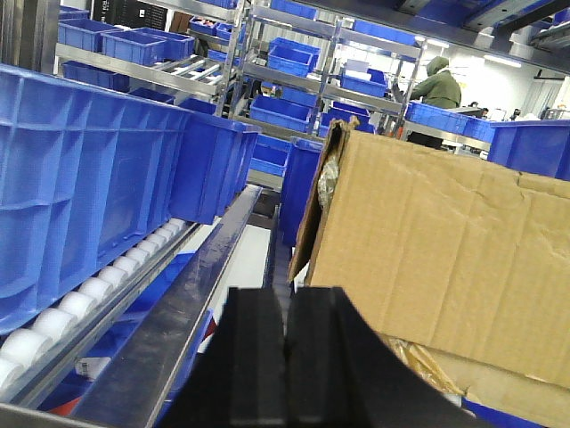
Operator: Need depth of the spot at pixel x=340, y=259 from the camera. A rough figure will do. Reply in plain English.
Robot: In this image, the depth of the spot at pixel x=340, y=259 is roughly 359mm.
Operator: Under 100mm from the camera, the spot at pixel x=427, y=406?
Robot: yes
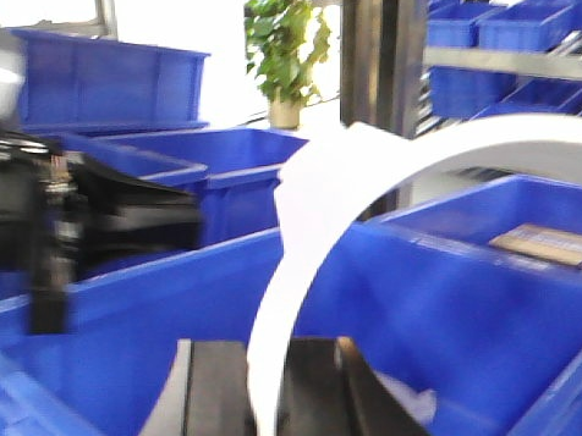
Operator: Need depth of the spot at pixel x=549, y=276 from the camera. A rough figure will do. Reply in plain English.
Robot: In this image, the depth of the spot at pixel x=549, y=276 is roughly 530mm.
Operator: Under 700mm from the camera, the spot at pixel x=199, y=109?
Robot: no
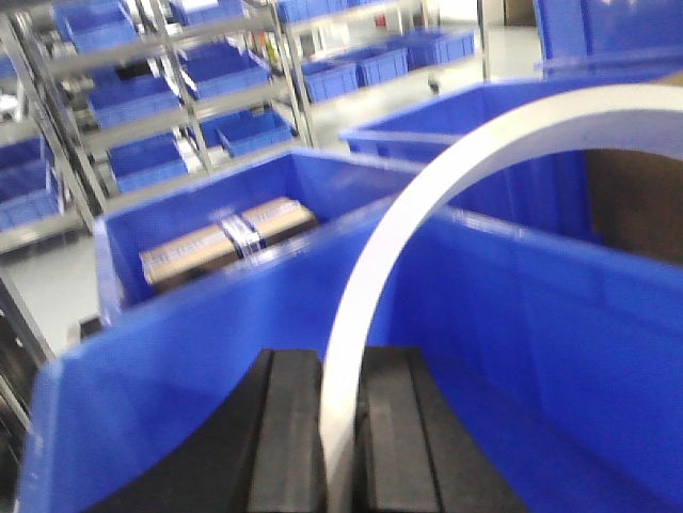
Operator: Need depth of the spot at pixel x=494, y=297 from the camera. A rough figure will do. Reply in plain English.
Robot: In this image, the depth of the spot at pixel x=494, y=297 is roughly 398mm.
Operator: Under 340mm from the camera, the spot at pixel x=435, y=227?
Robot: no
